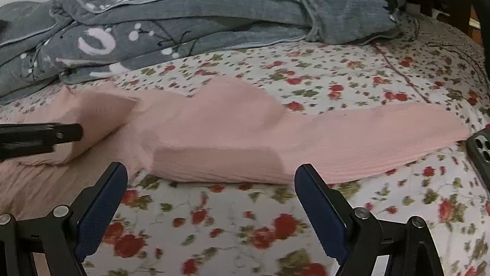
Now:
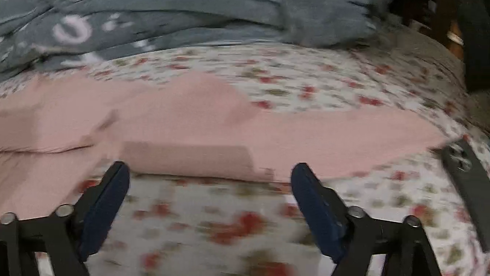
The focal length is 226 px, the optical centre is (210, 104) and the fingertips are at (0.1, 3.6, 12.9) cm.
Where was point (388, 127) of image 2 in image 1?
[414, 122]
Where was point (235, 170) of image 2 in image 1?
[266, 174]
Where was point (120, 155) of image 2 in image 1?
[154, 165]
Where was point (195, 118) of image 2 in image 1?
[228, 125]
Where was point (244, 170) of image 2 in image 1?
[274, 173]
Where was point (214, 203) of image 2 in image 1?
[249, 207]
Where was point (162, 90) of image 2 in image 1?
[190, 97]
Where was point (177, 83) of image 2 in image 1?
[205, 89]
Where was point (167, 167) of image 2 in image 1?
[198, 173]
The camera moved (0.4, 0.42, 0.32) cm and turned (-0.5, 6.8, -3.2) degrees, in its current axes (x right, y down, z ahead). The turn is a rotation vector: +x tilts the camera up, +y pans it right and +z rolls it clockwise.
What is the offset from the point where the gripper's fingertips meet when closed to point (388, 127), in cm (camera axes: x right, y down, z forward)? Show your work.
Match in image 1: (414, 122)
Lens distortion: too large to triangulate
Estimated depth: about 19.3 cm
Right of the camera: about 19.7 cm
Down from the camera: about 2.6 cm
Offset = (right, down, depth) - fingertips = (19.7, 2.6, 19.3) - (0.1, 3.6, 12.9) = (19.6, -1.0, 6.4) cm
Would the fingertips close on that exact spot? no
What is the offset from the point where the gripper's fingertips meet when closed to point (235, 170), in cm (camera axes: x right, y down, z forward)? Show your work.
Match in image 1: (266, 174)
Lens distortion: small
Without the rotation = (266, 174) rotated by (0.5, -6.8, 3.2) degrees = (234, 173)
Shift in y = 173 - 170 = 3 px, too small to triangulate
Estimated depth: about 16.8 cm
Right of the camera: about 1.9 cm
Down from the camera: about 5.1 cm
Offset = (right, down, depth) - fingertips = (1.9, 5.1, 16.8) - (0.1, 3.6, 12.9) = (1.8, 1.5, 3.9) cm
Would the fingertips close on that exact spot? no
